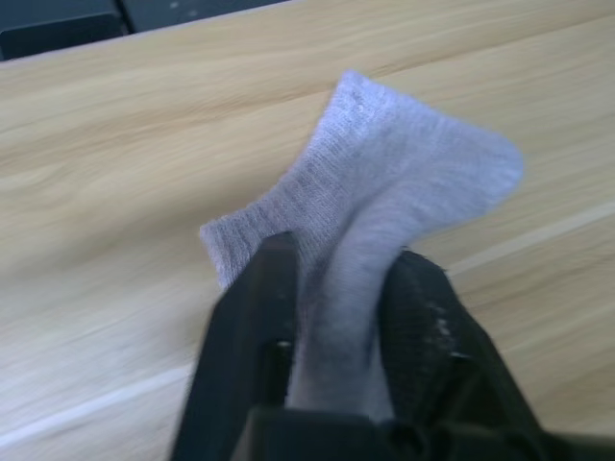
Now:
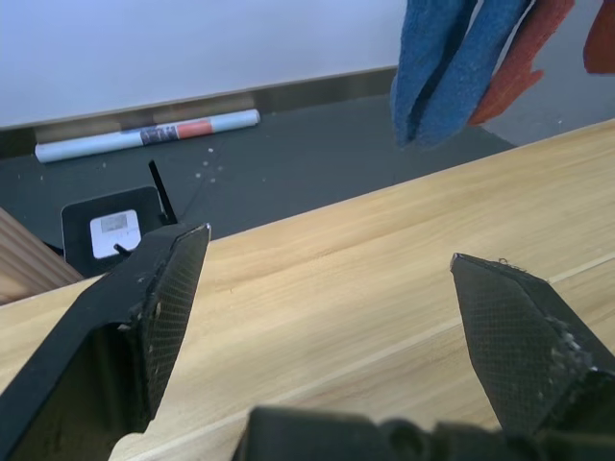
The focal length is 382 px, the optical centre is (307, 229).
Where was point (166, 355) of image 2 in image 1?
on the gripper
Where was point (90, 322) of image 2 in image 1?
on the gripper
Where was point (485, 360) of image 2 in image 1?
on the gripper
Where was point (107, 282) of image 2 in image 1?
on the gripper
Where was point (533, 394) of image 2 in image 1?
on the gripper
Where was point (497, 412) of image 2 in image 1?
on the gripper
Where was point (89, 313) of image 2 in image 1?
on the gripper
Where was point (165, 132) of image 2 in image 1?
out of view
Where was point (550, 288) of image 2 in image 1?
on the gripper
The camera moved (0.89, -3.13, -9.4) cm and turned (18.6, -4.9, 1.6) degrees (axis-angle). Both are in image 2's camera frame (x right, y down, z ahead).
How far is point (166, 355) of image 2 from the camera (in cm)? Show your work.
Match in image 1: it moves with the camera, so can't triangulate
Depth ≈ 7.2 cm
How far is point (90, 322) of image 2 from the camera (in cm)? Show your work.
Match in image 1: it moves with the camera, so can't triangulate
Depth ≈ 6.0 cm
